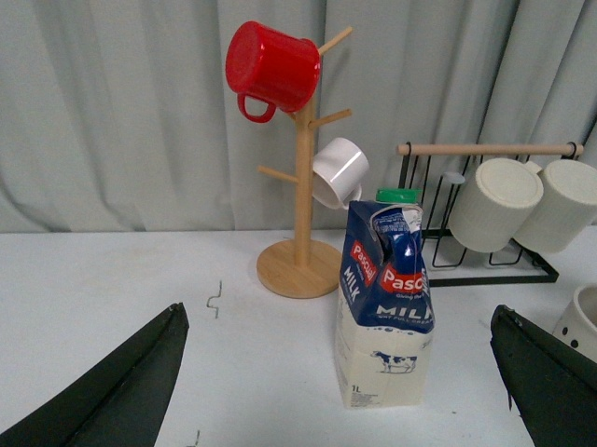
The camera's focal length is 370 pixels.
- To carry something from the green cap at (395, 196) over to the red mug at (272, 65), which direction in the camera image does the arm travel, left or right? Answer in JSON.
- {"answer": "left"}
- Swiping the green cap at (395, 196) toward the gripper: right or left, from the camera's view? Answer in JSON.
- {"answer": "left"}
